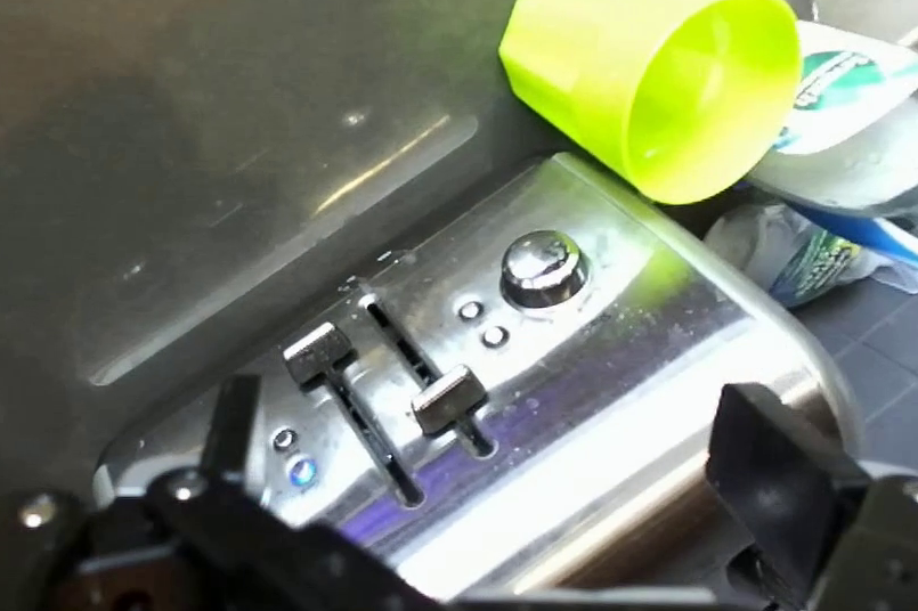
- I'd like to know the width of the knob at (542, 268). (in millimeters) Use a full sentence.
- The span of the knob at (542, 268) from edge to edge is 35 millimeters.
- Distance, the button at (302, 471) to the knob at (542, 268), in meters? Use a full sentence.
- The distance from the button at (302, 471) to the knob at (542, 268) is 0.132 meters.
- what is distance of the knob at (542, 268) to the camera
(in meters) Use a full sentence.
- The camera sees the knob at (542, 268) at a depth of 0.351 meters.
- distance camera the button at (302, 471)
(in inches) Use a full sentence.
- The button at (302, 471) lies at roughly 13.8 inches from the camera.
